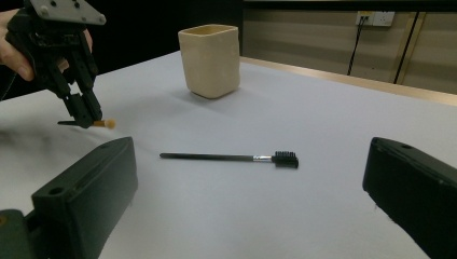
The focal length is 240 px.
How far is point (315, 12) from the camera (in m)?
1.395
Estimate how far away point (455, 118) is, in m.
0.313
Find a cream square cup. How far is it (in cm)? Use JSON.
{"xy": [208, 41], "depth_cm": 35.8}
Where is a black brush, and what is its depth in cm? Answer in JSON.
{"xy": [285, 159], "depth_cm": 26.2}
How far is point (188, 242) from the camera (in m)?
0.191
